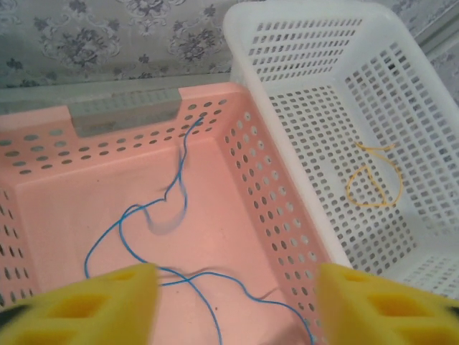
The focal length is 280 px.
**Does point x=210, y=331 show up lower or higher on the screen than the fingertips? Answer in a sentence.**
In the image, point x=210, y=331 appears lower than the fingertips.

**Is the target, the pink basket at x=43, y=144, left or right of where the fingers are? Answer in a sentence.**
With the gripper as reference, the pink basket at x=43, y=144 sits to the left.

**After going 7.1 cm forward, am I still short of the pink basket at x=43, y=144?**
Yes.

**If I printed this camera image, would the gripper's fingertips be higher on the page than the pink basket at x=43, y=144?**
No.

